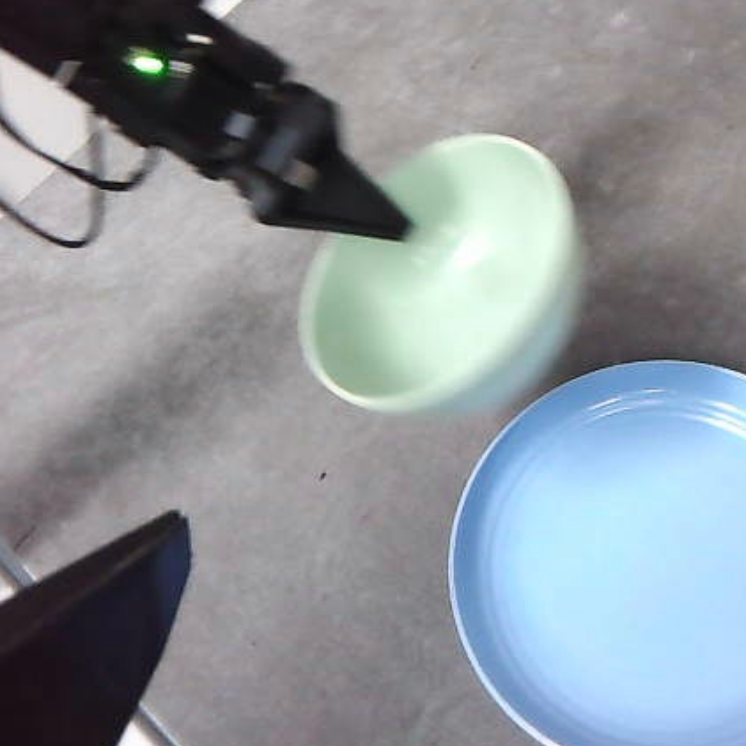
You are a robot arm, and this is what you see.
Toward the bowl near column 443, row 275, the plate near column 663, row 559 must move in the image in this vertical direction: up.
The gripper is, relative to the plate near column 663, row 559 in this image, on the left.
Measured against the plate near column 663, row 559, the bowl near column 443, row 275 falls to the left in the image.
